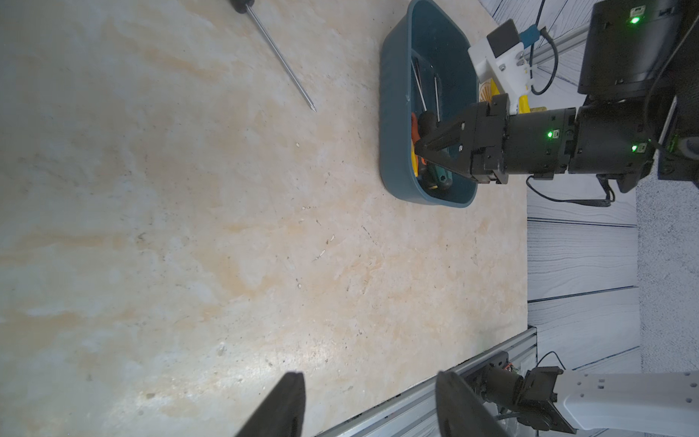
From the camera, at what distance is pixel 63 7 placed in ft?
0.621

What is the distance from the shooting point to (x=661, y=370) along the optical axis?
1.634 feet

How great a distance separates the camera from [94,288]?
0.605ft

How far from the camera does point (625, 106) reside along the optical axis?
195 mm

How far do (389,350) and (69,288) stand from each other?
12.73 inches

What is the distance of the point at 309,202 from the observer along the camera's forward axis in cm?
28.7

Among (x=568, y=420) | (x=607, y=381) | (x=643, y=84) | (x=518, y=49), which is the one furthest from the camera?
(x=568, y=420)

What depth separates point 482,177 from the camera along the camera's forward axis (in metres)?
0.250

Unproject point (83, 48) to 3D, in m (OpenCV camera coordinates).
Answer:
(-0.183, -0.110, 0.193)

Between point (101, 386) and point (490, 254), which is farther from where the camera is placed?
point (490, 254)

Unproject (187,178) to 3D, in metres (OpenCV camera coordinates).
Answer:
(-0.135, -0.031, 0.222)

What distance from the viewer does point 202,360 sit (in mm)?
217

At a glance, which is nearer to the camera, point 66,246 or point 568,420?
point 66,246

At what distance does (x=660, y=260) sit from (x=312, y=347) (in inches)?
30.26

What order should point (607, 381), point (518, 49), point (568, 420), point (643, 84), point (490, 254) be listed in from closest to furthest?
1. point (643, 84)
2. point (518, 49)
3. point (607, 381)
4. point (568, 420)
5. point (490, 254)

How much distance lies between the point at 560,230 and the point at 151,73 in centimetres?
86.2

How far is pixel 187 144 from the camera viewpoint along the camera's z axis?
0.224 metres

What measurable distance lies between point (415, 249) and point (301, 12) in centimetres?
31.6

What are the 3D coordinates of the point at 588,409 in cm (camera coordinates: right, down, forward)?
(34.0, 25.2, 32.7)

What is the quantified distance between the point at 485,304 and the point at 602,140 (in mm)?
396

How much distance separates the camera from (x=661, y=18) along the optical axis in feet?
0.536

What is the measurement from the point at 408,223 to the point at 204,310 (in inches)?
10.89
